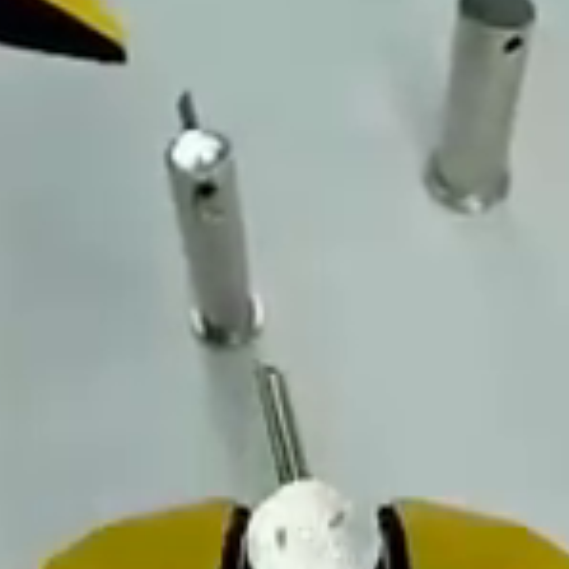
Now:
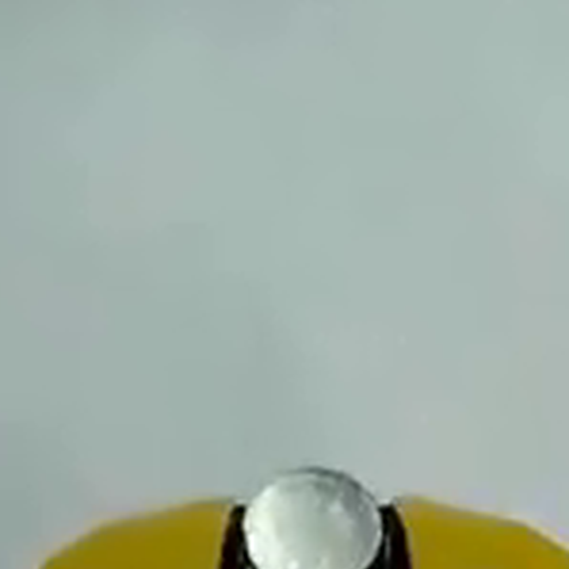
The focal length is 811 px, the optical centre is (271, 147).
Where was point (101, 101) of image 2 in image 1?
out of view
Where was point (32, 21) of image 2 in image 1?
out of view
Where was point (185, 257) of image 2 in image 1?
out of view
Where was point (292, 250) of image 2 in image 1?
out of view
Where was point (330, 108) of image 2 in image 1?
out of view
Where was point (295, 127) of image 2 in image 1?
out of view
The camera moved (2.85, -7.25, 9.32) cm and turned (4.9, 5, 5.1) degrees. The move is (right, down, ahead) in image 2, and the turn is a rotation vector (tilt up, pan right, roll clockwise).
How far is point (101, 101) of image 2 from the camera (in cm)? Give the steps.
Same point in image 1: out of view, so can't triangulate
Depth ≈ 28.4 cm
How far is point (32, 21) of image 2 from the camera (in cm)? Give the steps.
Same point in image 1: out of view, so can't triangulate
Depth ≈ 33.1 cm
